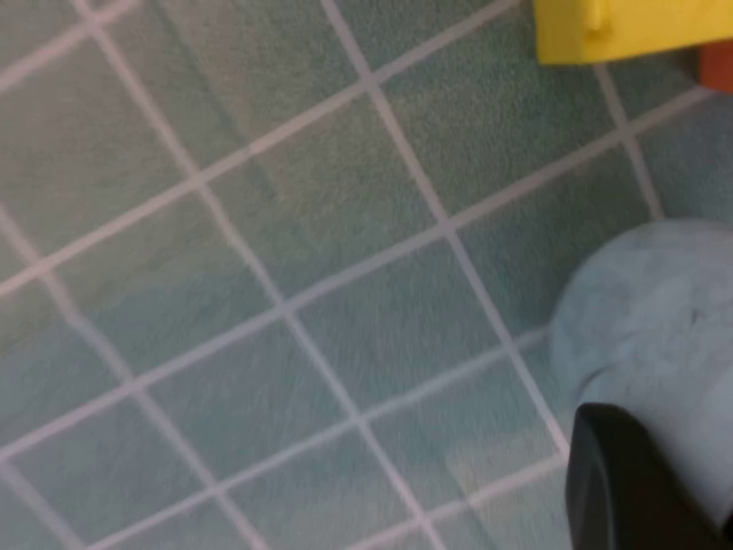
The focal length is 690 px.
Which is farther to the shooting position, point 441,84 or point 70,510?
point 70,510

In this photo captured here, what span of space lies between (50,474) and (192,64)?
0.401 feet

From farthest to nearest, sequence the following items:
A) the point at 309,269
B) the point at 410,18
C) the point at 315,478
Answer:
the point at 315,478, the point at 309,269, the point at 410,18

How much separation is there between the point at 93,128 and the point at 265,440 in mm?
95

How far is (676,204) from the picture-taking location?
0.178 m

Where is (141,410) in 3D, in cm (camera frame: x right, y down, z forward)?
(-6.3, 3.5, 19.4)

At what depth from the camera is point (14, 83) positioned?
0.533 feet

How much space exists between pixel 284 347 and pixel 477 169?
69mm

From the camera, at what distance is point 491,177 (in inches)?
6.85

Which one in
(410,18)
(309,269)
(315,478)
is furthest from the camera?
(315,478)

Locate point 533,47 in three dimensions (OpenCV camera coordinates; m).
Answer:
(0.039, -0.055, 0.163)

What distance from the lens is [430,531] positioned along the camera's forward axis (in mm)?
211

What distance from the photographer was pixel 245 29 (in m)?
0.160

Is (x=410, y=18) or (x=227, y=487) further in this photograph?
(x=227, y=487)

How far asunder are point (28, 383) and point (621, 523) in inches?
6.41

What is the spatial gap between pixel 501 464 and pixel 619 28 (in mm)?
125

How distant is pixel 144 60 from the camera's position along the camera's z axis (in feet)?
0.530

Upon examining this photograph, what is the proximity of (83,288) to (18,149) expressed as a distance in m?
0.037

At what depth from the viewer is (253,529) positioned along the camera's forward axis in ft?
0.684

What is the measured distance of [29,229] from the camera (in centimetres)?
17.5

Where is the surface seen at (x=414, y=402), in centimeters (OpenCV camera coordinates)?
(1.3, 3.4, 19.6)

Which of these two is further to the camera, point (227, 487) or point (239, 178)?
point (227, 487)

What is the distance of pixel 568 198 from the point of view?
176 mm
